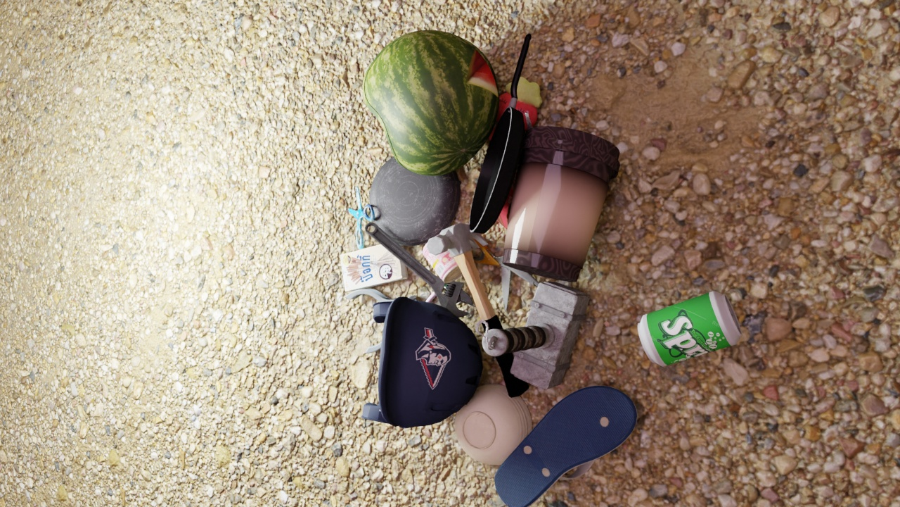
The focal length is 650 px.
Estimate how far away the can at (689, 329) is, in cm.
102.2
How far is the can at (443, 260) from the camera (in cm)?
123.8
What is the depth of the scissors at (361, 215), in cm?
135.8
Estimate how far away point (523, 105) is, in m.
1.19
